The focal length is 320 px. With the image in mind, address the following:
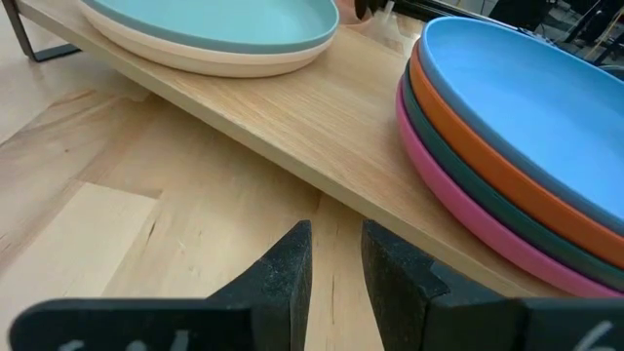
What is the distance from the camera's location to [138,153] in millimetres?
199

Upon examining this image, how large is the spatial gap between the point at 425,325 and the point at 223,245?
0.131 meters

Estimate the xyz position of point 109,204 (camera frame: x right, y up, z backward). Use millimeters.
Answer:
(-109, -15, -170)

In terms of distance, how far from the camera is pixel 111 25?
173mm

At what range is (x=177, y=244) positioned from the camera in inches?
6.51

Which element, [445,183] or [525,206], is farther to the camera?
[445,183]

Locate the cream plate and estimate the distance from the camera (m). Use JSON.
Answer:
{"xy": [210, 60], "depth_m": 0.182}

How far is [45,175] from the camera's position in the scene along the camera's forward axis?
172 millimetres

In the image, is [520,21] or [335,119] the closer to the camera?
[335,119]

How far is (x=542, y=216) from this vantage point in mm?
119

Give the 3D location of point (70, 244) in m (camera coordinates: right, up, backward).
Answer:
(-0.116, -0.032, -0.151)

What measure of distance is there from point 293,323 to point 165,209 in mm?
138

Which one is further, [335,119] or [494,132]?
[335,119]

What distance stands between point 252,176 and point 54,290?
0.115m

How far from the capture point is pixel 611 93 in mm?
220

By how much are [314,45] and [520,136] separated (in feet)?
0.472

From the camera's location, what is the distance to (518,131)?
0.200 m

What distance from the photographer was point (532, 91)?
0.746 feet
